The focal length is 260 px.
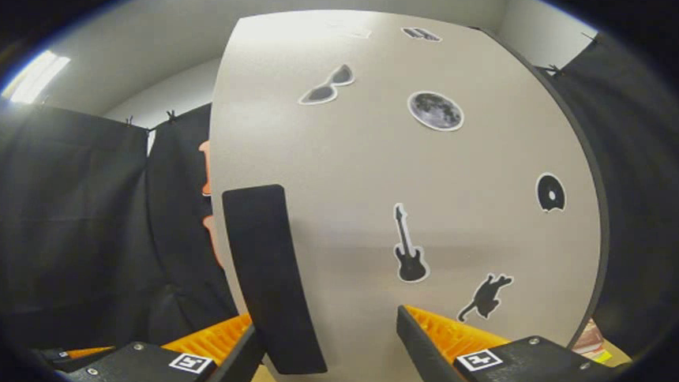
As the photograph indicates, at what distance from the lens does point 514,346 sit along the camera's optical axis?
0.196 feet

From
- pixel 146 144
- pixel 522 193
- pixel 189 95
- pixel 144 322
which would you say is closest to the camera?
pixel 522 193

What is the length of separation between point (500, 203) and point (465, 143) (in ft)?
0.179

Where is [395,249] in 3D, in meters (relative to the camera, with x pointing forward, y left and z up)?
(0.149, -0.035, -0.041)

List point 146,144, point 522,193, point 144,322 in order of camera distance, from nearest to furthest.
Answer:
point 522,193 → point 144,322 → point 146,144

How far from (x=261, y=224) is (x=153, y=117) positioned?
61.64 inches

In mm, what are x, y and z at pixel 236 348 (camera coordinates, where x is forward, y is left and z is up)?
(83, 45, -77)

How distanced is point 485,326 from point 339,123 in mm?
199

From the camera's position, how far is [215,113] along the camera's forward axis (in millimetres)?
161

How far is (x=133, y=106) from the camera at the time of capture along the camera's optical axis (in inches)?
44.07

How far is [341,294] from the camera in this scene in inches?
5.69

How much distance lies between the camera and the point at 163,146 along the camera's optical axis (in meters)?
0.689

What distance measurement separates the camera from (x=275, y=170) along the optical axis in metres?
0.154

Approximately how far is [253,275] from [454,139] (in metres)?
0.158

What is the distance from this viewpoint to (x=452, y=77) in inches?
6.63

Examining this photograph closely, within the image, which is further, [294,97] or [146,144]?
[146,144]

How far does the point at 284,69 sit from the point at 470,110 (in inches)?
5.63

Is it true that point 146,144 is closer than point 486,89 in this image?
No

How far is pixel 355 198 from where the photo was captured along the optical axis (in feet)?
0.502

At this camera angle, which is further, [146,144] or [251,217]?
[146,144]

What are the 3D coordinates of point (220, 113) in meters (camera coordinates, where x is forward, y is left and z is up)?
(0.161, 0.085, 0.066)

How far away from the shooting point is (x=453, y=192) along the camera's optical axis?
155mm

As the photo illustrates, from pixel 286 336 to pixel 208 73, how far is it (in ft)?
5.383
